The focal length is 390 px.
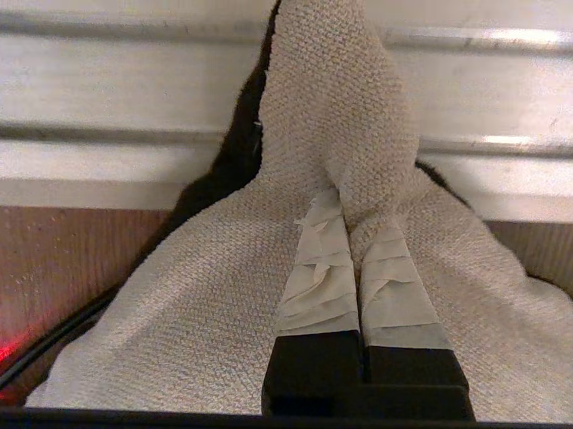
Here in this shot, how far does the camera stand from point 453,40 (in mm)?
205

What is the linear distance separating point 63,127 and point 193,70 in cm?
8.0

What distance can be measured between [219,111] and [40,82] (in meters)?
0.097

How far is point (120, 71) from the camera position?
0.216 metres

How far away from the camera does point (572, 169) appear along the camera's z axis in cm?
21.9

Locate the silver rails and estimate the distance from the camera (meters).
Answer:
[76,77], 0.217 meters

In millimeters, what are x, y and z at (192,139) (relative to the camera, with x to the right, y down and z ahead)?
(-53, -42, 224)

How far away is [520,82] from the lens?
208 mm

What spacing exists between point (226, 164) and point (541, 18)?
18.8cm

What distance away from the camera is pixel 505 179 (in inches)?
8.73

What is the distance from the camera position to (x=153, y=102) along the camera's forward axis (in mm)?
219

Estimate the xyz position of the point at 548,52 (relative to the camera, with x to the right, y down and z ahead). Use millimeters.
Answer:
(142, -88, 204)

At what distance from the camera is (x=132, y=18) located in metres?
0.209

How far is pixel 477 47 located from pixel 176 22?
16.0cm

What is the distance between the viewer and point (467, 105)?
0.212m
